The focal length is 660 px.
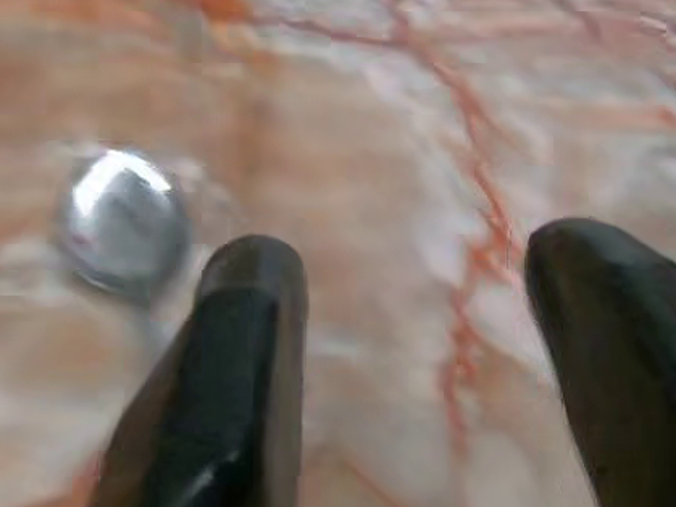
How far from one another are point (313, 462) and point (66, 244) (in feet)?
0.38

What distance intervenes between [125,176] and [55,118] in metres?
0.09

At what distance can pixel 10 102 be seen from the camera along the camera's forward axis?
0.968ft

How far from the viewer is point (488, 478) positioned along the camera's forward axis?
168 mm

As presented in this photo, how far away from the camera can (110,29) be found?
0.37 metres

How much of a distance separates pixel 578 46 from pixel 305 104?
229 millimetres

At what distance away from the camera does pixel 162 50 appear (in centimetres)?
35.7

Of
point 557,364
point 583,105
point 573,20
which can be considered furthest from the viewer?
point 573,20

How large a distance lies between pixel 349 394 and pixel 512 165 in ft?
0.53

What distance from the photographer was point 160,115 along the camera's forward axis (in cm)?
30.1

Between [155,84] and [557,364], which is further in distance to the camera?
[155,84]

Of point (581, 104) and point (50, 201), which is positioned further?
point (581, 104)

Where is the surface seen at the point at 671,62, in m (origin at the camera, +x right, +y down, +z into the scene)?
(0.230, -0.132, 0.445)

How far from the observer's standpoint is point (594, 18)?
19.77 inches

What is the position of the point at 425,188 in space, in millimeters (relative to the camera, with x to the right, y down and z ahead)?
(37, -28, 278)

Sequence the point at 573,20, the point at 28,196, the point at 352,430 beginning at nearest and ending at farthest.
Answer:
the point at 352,430
the point at 28,196
the point at 573,20

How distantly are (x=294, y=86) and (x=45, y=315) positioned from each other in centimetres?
19.0

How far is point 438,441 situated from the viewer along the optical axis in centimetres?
17.5

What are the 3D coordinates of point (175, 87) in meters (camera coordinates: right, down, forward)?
(-0.080, -0.081, 0.324)

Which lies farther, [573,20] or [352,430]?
[573,20]

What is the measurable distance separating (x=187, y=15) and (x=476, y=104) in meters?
0.18

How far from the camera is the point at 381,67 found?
1.230 feet

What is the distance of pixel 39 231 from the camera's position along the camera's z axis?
227mm
